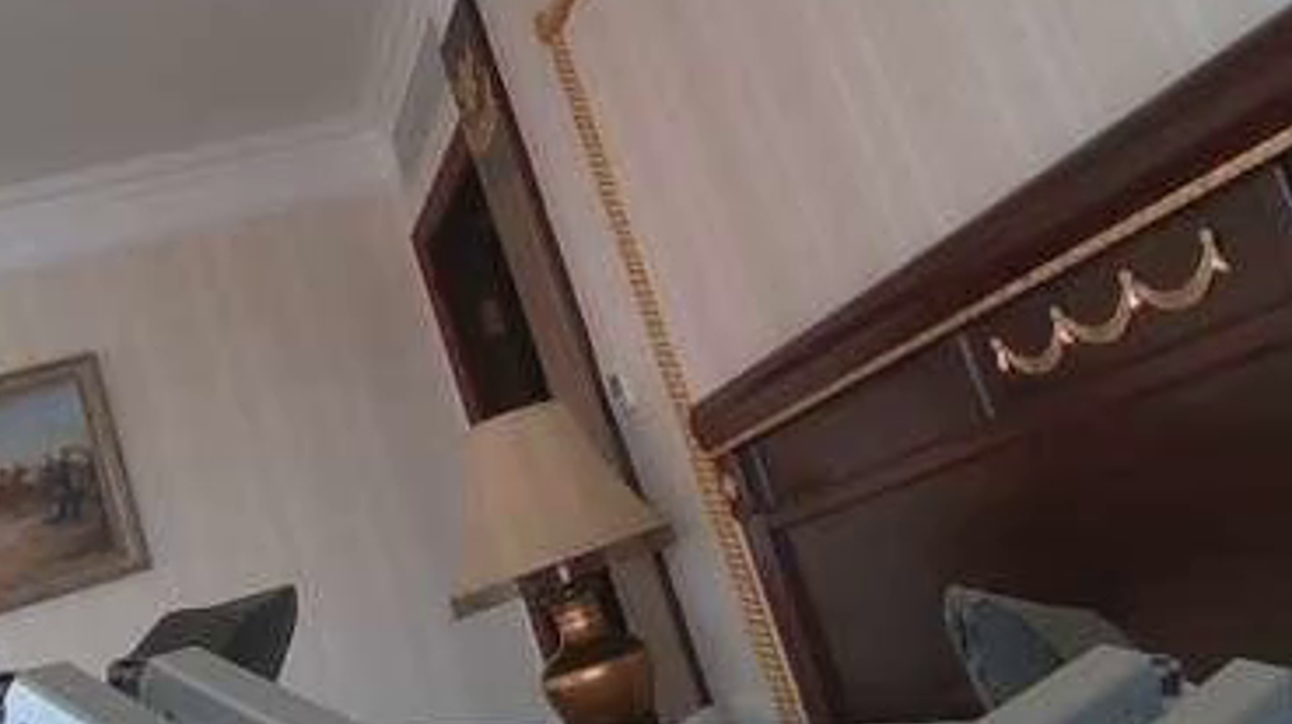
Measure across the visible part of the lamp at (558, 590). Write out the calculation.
Physical size ≈ 53.6 cm
Edge pixels: (550, 702), (571, 413)
Apparent size = √((571 - 550)² + (702 - 413)²) = 290 px
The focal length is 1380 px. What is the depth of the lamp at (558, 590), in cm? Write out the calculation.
Distance = focal length · physical size / apparent size = 1380 · 53.6 / 290 = 255.1 cm
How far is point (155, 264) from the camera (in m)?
3.881
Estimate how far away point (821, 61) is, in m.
1.745
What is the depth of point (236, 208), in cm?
398.8
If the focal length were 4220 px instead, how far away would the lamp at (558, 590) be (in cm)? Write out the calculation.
Distance = focal length · physical size / apparent size = 4220 · 53.6 / 290 = 780.0 cm
